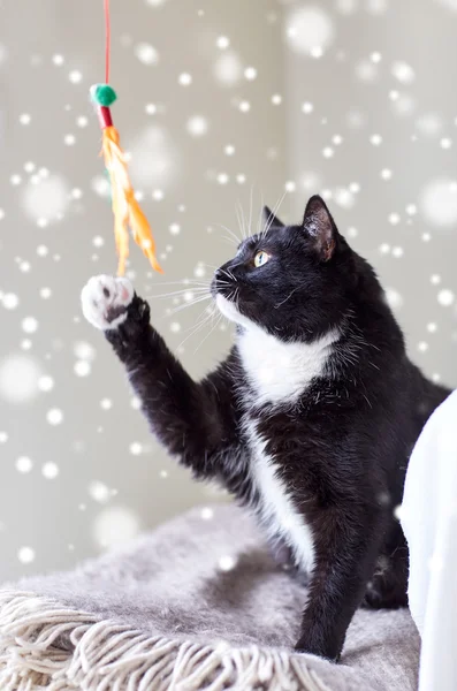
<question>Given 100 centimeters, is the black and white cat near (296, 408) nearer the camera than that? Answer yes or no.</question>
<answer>Yes</answer>
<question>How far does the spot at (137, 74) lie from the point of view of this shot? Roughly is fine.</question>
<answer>Approx. 95 centimeters</answer>
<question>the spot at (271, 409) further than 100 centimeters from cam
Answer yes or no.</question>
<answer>No</answer>
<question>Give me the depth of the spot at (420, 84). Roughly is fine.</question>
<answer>Approx. 92 centimeters</answer>
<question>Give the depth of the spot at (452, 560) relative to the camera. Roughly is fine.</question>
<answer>Approx. 59 centimeters</answer>
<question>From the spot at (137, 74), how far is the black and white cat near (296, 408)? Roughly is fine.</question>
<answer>Approx. 40 centimeters</answer>
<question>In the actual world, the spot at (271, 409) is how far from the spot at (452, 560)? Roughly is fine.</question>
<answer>Approx. 18 centimeters</answer>
